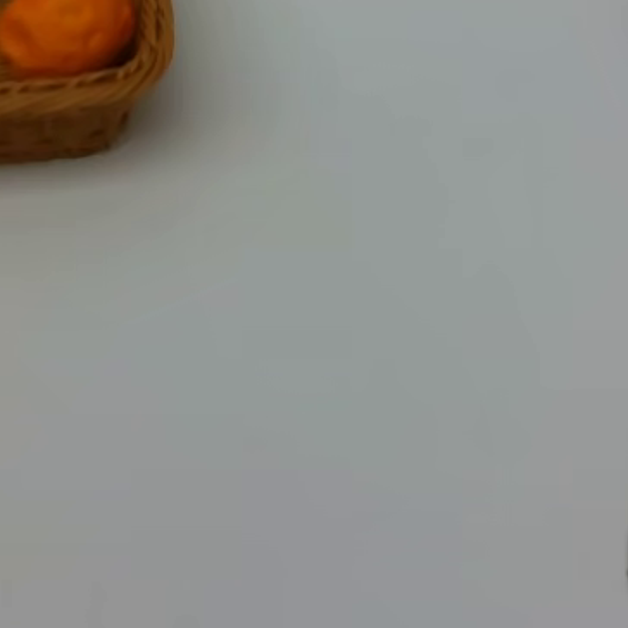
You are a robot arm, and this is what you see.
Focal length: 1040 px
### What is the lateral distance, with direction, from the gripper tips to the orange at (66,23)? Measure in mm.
88 millimetres to the left

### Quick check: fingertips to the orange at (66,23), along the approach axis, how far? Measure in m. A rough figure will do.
Roughly 0.42 metres

